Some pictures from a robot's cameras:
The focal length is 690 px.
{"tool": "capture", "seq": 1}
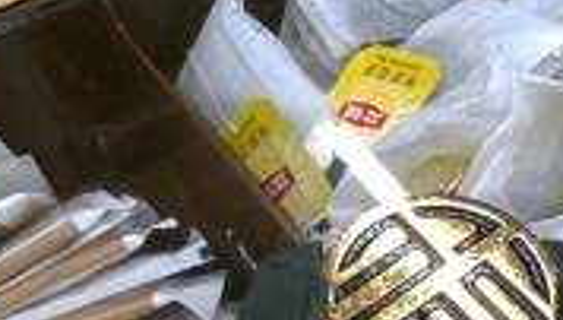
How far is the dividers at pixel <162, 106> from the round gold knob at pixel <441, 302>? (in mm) 100 millimeters.
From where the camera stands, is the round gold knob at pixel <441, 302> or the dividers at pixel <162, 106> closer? The round gold knob.
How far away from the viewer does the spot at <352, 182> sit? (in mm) 145 millimeters.
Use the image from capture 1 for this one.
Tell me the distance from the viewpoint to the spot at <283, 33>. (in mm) 189 millimeters.
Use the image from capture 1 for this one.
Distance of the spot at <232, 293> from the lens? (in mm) 147 millimeters.
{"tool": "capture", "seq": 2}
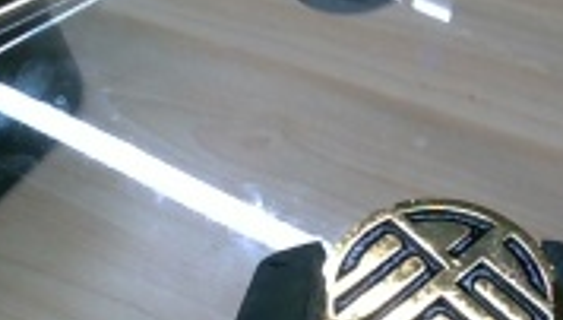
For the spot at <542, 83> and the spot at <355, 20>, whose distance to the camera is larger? The spot at <355, 20>.
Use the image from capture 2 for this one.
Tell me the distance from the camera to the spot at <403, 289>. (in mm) 90 millimeters.
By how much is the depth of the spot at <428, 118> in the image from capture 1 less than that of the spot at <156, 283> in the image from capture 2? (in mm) 63 millimeters.
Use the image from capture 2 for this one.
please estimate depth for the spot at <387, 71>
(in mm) 259 millimeters.
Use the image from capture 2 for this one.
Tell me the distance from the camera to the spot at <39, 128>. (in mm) 251 millimeters.
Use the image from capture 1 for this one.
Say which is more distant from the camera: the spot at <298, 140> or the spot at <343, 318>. The spot at <298, 140>.
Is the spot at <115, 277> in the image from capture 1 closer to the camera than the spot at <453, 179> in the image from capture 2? Yes.
